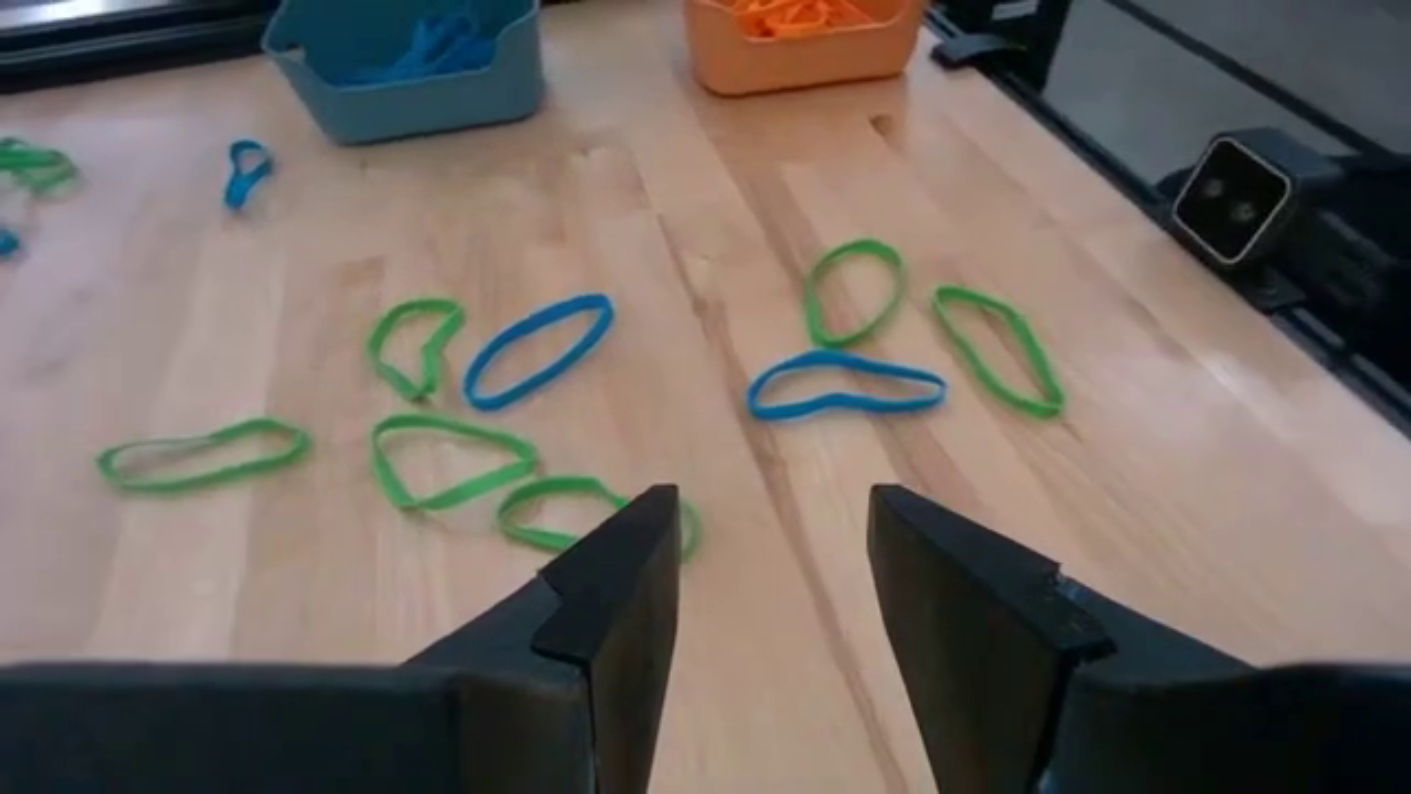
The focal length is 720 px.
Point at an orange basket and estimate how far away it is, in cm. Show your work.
Pixel: (772, 45)
Edges: (691, 47), (913, 47)
Size in the image = 913 - 691 = 222 px
Real size ≈ 13.6 cm
Distance from the camera = focal length × real size / size in the image = 720 × 13.6 / 222 = 44.1 cm
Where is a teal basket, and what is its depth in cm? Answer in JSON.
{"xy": [331, 36], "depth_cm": 45.7}
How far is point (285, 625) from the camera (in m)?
0.235
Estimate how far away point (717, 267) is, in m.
0.340
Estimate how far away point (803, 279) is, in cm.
33.3
